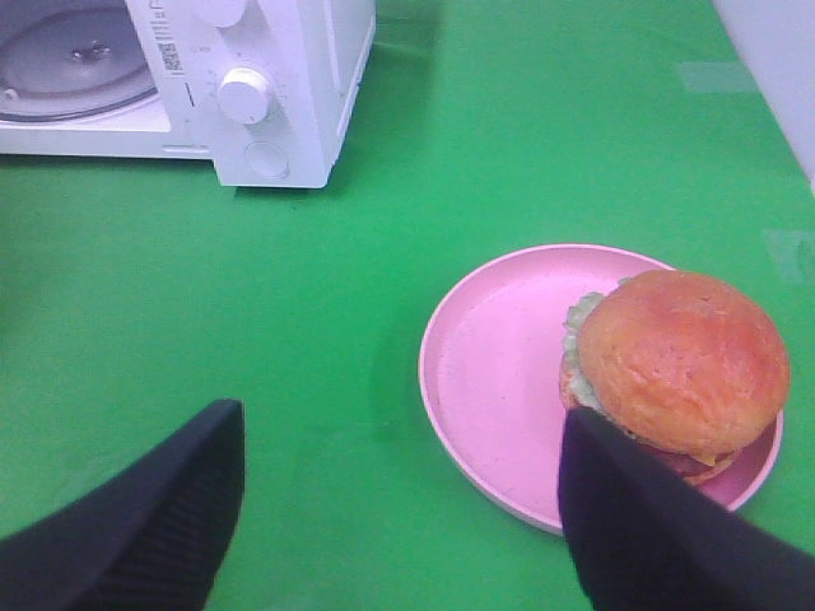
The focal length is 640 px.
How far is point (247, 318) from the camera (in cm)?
45.3
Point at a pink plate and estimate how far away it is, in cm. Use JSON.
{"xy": [490, 369], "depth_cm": 41.2}
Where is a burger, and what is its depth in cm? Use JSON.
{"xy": [681, 363], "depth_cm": 30.5}
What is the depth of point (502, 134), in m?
0.587
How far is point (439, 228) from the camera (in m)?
0.508
